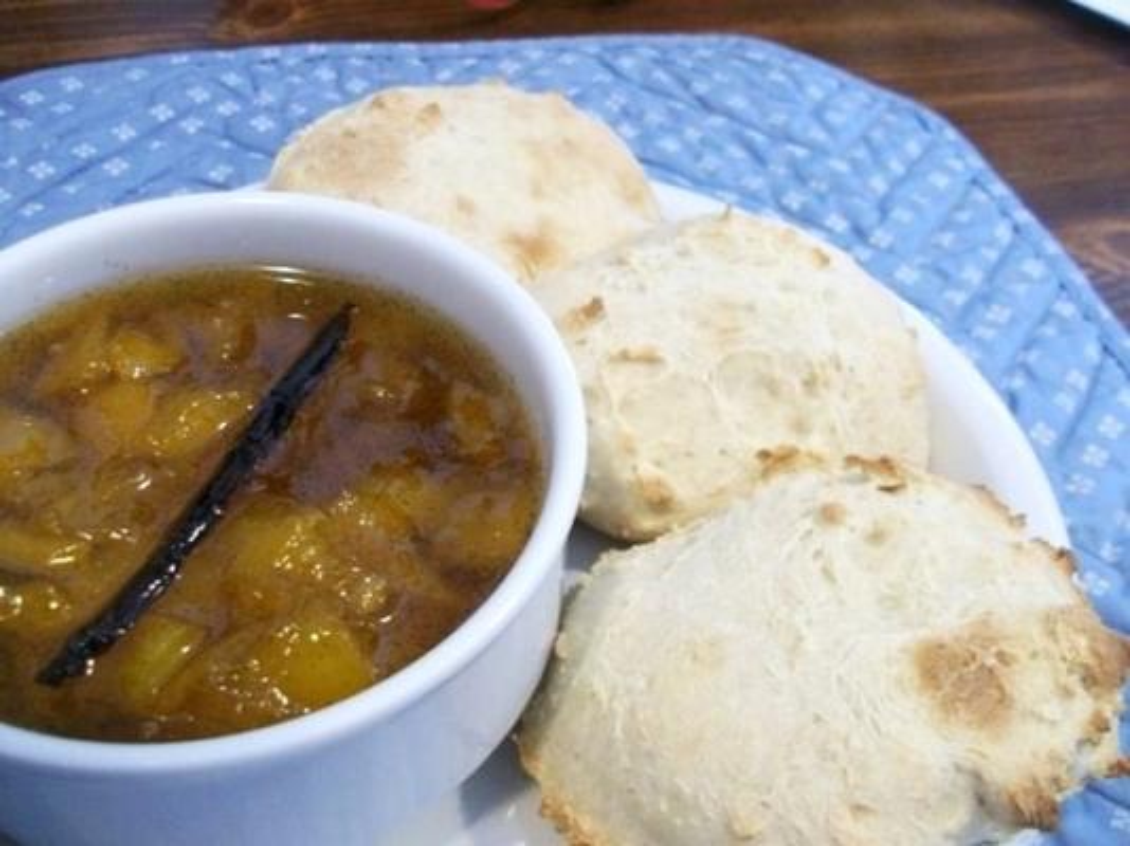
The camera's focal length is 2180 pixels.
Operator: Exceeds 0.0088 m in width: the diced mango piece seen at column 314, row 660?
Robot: Yes
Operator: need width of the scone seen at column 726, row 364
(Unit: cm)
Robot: 6.6 cm
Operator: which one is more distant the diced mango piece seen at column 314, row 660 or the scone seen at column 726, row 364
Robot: The scone
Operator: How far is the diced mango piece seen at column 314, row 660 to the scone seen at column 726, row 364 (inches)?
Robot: 4.4 in
